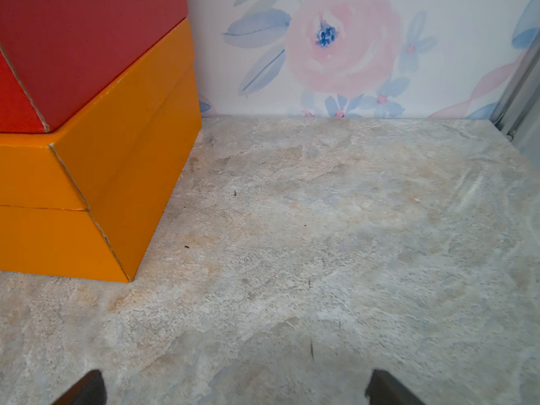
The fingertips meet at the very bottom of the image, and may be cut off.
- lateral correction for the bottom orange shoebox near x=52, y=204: left
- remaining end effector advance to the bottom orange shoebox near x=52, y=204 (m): 0.08
